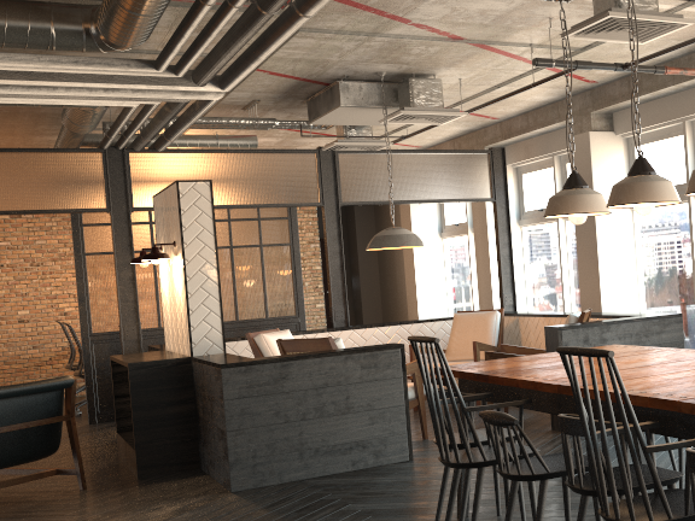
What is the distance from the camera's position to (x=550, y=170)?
12294 mm

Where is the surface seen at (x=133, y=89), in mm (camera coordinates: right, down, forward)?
(-1392, -1192, 8067)

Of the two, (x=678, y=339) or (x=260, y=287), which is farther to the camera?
(x=260, y=287)

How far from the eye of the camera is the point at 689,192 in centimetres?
392

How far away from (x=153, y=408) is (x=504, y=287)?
16.8 ft

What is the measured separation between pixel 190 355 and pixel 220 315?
1.15ft

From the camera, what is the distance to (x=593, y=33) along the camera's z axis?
6.14 meters

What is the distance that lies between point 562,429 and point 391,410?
12.0ft

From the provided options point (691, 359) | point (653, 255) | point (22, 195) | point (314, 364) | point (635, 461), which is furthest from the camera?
point (22, 195)

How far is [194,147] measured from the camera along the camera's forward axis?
1206 centimetres

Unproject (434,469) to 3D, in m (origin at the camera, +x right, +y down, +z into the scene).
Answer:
(0.56, 1.39, 6.89)

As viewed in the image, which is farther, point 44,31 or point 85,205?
point 85,205

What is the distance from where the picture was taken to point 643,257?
10296 mm

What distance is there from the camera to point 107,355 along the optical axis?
12.1 meters

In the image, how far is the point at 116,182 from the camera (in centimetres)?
1111

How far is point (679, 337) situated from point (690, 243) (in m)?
1.60

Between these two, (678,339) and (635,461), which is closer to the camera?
(635,461)

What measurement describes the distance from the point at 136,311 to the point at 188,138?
2037 mm

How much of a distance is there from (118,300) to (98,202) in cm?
96

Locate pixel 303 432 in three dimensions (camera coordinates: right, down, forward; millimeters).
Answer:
(-260, 1142, 7178)

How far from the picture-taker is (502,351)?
903 cm

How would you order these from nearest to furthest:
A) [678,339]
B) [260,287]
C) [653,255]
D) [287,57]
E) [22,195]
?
[678,339] → [287,57] → [653,255] → [22,195] → [260,287]

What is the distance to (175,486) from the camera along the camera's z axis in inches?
297
